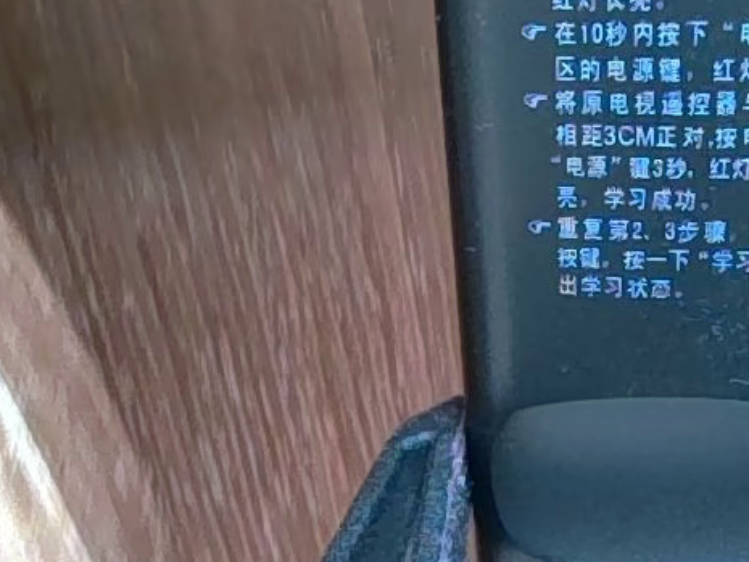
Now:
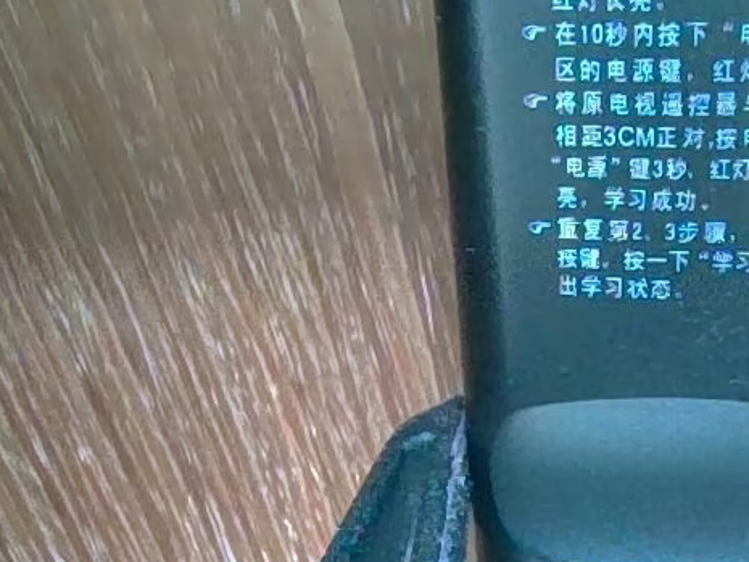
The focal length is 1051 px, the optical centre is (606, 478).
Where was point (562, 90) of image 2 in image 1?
moved
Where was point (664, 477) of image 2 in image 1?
moved
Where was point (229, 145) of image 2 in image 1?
[265, 60]
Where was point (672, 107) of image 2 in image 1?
moved
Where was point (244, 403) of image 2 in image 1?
[257, 254]
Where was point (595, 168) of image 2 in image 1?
moved
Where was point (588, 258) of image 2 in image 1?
moved
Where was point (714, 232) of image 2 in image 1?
moved
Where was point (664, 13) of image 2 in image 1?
moved
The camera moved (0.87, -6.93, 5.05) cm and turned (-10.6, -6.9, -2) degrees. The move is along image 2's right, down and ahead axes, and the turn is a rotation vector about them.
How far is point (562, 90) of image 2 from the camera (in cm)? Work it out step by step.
Same point in image 1: it moved, so can't triangulate
Depth by eye ≈ 8.6 cm
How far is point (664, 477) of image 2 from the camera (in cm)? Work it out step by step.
Same point in image 1: it moved, so can't triangulate
Depth by eye ≈ 10.0 cm
